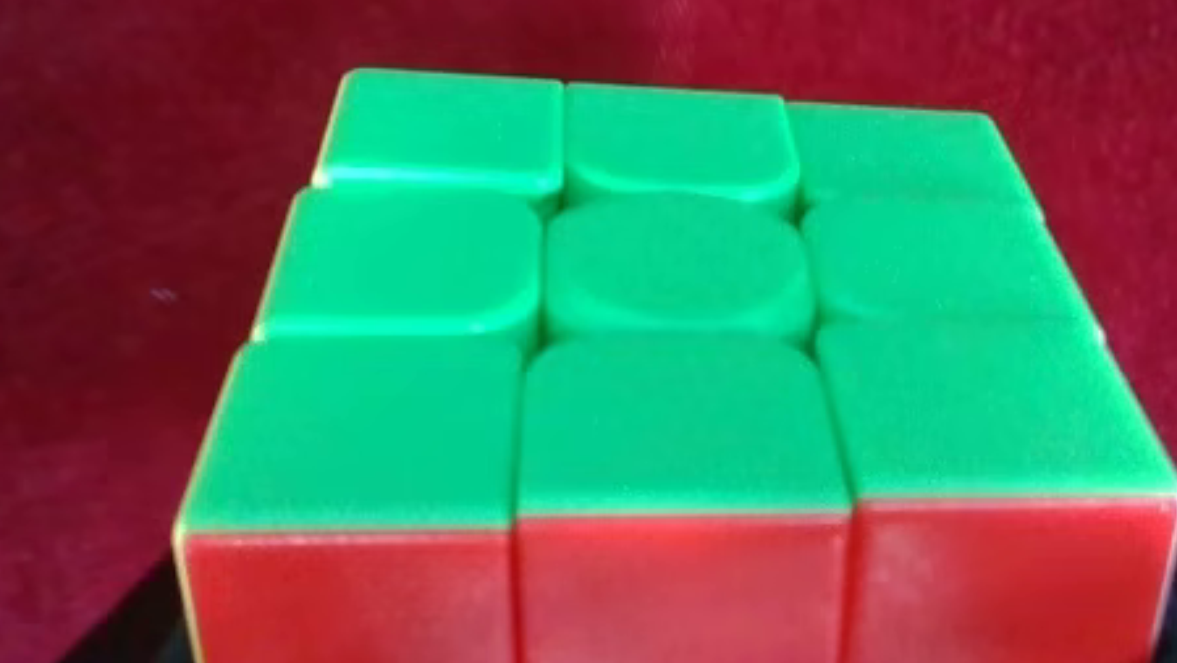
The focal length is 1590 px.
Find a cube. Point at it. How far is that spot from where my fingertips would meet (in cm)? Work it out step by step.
Where the fingertips would meet: at (667, 621), depth ≈ 12.0 cm
Cube: at (682, 496), depth ≈ 7.9 cm
Ahead = object depth - fingertip depth = 7.9 - 12.0 = -4.1 cm
Right of the fingertips ≈ 0.0 cm
Down from the fingertips ≈ -1.6 cm
Straight-line distance = √(ahead² + right² + down²) = √((-4.1)² + 0.0² + (-1.6)²) = 4.4 cm
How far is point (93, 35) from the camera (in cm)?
19.3
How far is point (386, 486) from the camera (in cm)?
8.0
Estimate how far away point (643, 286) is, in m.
0.096
